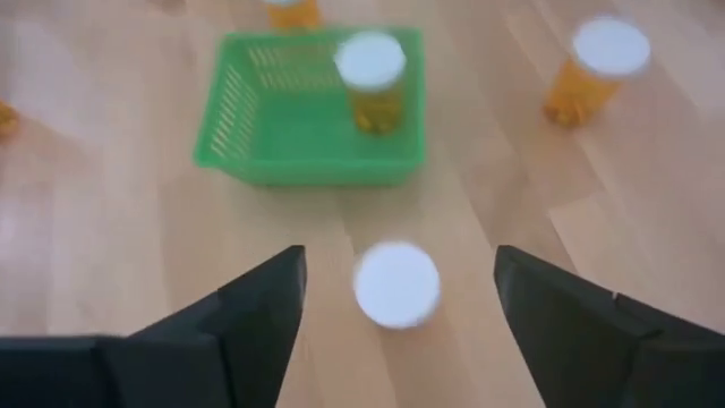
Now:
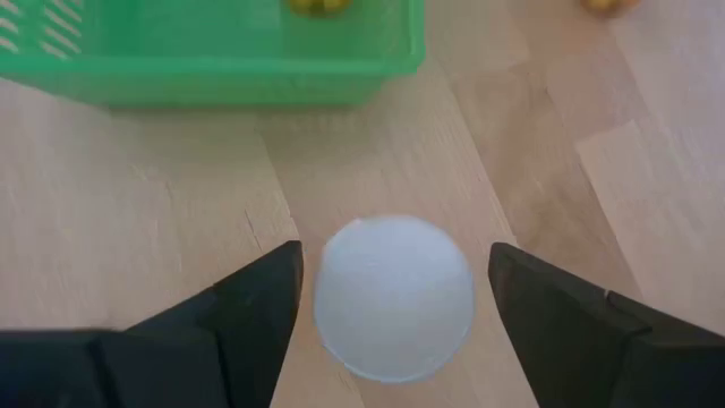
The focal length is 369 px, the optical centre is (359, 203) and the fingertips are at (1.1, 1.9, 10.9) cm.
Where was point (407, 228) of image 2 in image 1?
[404, 253]
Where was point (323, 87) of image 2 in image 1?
[373, 174]
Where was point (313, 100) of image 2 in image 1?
[369, 181]
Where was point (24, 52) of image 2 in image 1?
[226, 157]
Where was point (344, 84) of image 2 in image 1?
[384, 173]
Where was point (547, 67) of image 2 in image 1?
[527, 160]
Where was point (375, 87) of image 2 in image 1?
[405, 174]
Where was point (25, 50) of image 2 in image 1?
[227, 156]
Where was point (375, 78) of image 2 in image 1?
[403, 169]
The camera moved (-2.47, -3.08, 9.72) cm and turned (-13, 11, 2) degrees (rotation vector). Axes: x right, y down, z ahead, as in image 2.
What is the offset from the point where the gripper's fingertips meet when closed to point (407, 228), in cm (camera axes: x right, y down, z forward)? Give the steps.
In image 1: (404, 253)
Lens distortion: small
Corrected for the turn = (404, 253) rotated by (13, -11, -2) degrees = (333, 168)
Disparity in x = 333 - 407 = -74 px
Pixels from centre = 333 - 359 = -26 px
Depth = (focal length * move right - pixels from centre * move ahead) / disparity = (369 * (-2.47) - (-26) * 9.72) / (-74) = (-911.43 - (-252.72)) / (-74) = -658.71 / (-74) = 8.9 cm
Right of the camera = (x - centre x) * depth / focal length = (407 - 359) * 8.9 / 369 = 1.2 cm
Down from the camera = (y - centre y) * depth / focal length = (228 - 203) * 8.9 / 369 = 0.6 cm
Offset = (right, down, depth) - fingertips = (1.2, 0.6, 8.9) - (1.1, 1.9, 10.9) = (0.1, -1.3, -2.0) cm
Between the fingers? no
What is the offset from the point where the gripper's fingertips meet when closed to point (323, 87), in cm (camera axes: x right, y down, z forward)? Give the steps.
In image 1: (373, 174)
Lens distortion: small
Corrected for the turn = (373, 174) rotated by (13, -11, -2) degrees = (298, 86)
Disparity in x = 298 - 323 = -25 px
Pixels from centre = 298 - 359 = -61 px
Depth = (focal length * move right - pixels from centre * move ahead) / disparity = (369 * (-2.47) - (-61) * 9.72) / (-25) = (-911.43 - (-592.92)) / (-25) = -318.51 / (-25) = 12.7 cm
Right of the camera = (x - centre x) * depth / focal length = (323 - 359) * 12.7 / 369 = -1.2 cm
Down from the camera = (y - centre y) * depth / focal length = (87 - 203) * 12.7 / 369 = -4.0 cm
Offset = (right, down, depth) - fingertips = (-1.2, -4.0, 12.7) - (1.1, 1.9, 10.9) = (-2.3, -5.9, 1.8) cm
Between the fingers? no
